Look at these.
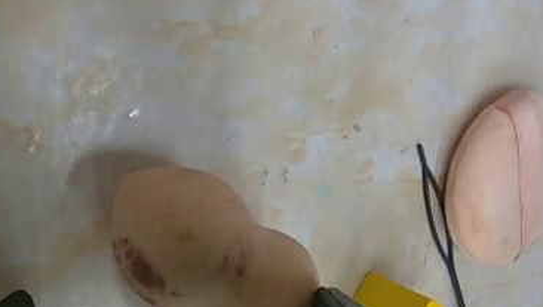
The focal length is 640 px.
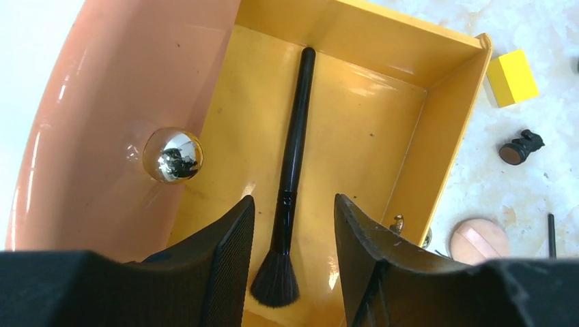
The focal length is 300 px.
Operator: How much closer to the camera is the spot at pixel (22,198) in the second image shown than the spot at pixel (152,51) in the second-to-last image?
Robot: 7.7 centimeters.
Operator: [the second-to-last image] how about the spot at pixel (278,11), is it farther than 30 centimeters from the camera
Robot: Nope.
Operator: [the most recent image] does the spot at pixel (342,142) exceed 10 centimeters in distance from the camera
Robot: Yep.
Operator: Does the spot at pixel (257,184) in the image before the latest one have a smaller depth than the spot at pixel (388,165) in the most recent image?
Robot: Yep.
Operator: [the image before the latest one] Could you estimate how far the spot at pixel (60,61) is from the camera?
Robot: 13.9 centimeters.
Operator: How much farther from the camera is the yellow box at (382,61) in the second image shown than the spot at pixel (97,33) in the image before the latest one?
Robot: 5.9 centimeters.
